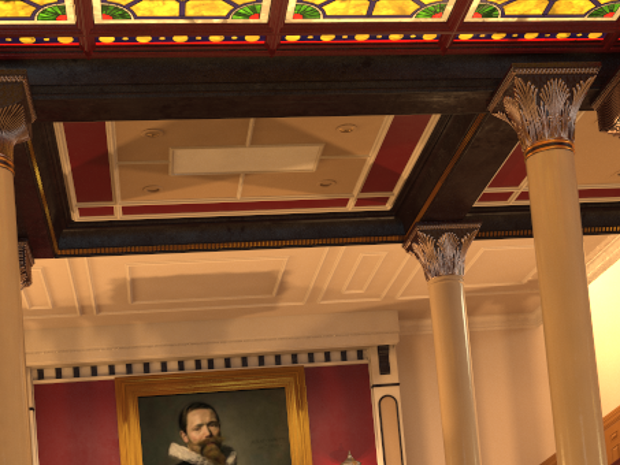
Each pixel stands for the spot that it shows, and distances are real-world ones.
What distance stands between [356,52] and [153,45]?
1.42 m

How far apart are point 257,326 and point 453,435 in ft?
17.3

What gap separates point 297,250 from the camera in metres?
13.7

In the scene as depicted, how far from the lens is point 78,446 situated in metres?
15.7

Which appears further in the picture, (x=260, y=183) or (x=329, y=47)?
(x=260, y=183)

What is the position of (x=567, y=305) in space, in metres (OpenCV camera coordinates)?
(1.82, 0.50, 8.47)

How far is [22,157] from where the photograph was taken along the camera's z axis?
9.64 meters

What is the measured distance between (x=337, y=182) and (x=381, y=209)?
87 cm

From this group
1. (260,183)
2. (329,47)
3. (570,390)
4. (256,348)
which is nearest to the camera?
(570,390)

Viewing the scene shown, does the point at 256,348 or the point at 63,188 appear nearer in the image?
the point at 63,188

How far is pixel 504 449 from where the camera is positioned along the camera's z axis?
1664 cm

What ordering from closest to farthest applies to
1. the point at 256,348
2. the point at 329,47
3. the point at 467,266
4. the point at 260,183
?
1. the point at 329,47
2. the point at 260,183
3. the point at 467,266
4. the point at 256,348

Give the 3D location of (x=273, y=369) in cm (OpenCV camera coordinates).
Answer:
(-51, 184, 1631)

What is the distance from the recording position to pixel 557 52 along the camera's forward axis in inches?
365

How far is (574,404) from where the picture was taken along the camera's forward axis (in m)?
8.25

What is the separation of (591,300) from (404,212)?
6326 millimetres

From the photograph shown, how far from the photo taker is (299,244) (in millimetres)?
12241

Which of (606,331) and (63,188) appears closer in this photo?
(63,188)

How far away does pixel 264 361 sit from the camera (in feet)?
53.9

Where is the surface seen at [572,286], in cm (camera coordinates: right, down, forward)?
(186, 37, 852)

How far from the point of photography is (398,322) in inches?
670

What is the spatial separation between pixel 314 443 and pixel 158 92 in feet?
26.9

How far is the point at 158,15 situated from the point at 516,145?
3.91m
